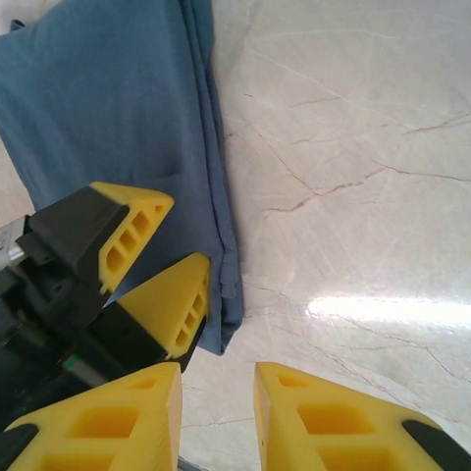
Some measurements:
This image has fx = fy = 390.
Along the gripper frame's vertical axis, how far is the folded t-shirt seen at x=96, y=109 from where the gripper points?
0.036 metres up.
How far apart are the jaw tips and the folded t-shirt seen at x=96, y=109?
0.214 metres.
